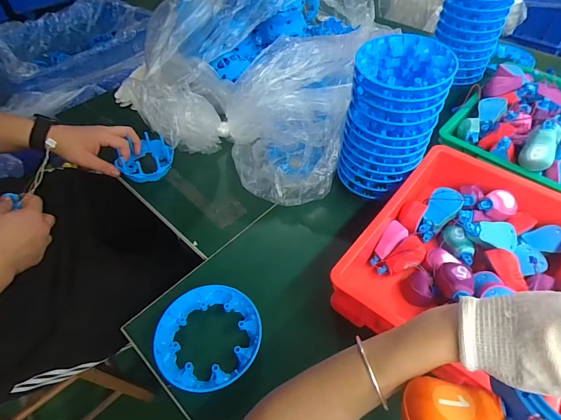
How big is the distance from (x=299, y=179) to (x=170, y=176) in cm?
25.2

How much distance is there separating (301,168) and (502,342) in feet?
1.445

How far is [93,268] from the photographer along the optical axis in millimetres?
614

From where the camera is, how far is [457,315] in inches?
9.42

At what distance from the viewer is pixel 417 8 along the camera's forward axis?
165.9cm

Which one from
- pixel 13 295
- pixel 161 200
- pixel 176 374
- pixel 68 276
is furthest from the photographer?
pixel 161 200

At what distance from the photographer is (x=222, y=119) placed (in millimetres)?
701

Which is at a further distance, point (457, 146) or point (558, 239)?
point (457, 146)

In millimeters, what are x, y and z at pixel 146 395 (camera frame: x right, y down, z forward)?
(-420, 579, 1076)

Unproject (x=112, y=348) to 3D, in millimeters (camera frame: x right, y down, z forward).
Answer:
(-277, 228, 568)

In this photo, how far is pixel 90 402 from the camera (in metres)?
1.004

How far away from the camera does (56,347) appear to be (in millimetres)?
520

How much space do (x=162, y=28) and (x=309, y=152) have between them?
1.603ft

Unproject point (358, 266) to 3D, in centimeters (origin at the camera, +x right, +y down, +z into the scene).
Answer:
(12.0, 8.6, 52.5)

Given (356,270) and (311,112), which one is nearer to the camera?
(356,270)

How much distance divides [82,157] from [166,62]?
1.018ft

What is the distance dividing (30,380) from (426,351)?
58.1 centimetres

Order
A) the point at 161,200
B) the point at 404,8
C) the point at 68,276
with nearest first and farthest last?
1. the point at 68,276
2. the point at 161,200
3. the point at 404,8

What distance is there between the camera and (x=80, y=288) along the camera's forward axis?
59.3 centimetres

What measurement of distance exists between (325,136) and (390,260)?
0.251 metres

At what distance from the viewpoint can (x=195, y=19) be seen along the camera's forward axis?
2.446 feet

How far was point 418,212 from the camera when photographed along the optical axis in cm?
52.8

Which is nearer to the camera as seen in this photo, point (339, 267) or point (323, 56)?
point (339, 267)
